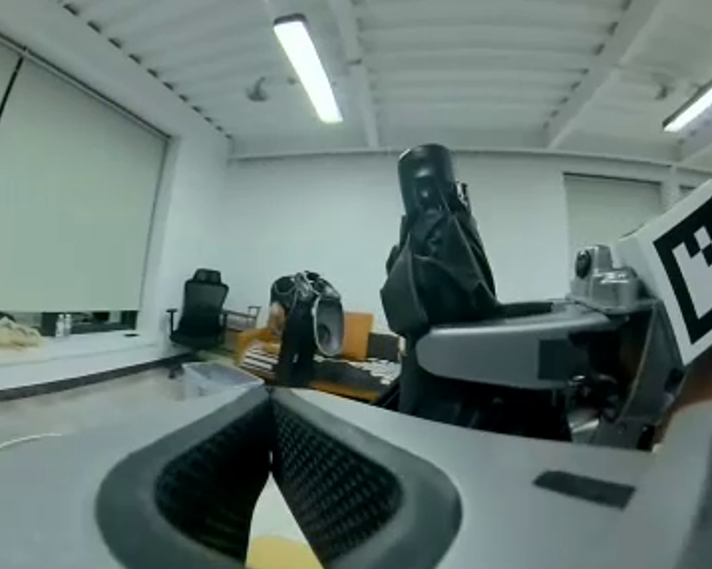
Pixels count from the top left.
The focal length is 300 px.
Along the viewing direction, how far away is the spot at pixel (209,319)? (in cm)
299.1 centimeters

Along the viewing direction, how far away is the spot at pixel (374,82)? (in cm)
232.3 centimeters

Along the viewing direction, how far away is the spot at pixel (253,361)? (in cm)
281.2 centimeters

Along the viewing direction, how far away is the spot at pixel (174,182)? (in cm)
258.3 centimeters

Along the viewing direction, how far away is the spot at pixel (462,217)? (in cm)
18.4 centimeters

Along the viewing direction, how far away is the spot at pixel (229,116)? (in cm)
281.8 centimeters

